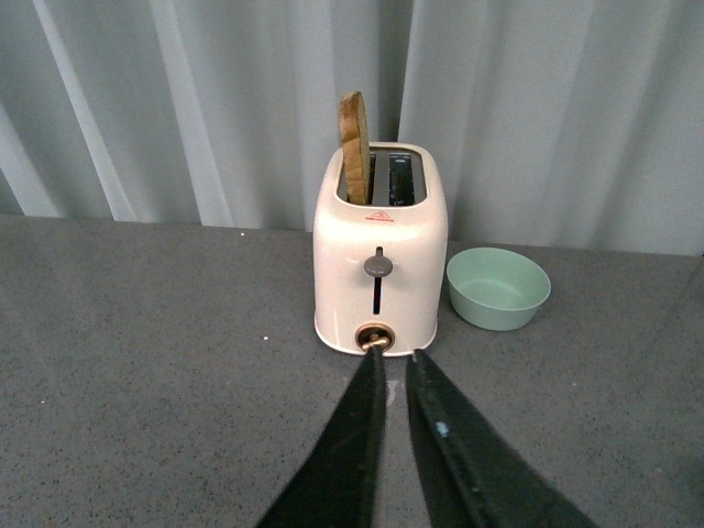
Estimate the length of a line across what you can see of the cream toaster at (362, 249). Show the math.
Actual size ≈ 12.2 cm
Opposite edges: (314, 249), (446, 249)
Size in the image = 446 - 314 = 132 px
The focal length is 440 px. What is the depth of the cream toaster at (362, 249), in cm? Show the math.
Distance = focal length * actual size / size in the image = 440 * 12.2 / 132 = 40.7 cm
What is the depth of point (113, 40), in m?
0.553
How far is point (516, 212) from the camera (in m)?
0.633
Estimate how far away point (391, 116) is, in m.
0.588
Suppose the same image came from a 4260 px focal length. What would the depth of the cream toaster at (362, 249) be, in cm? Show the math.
Distance = focal length * actual size / size in the image = 4260 * 12.2 / 132 = 393.7 cm
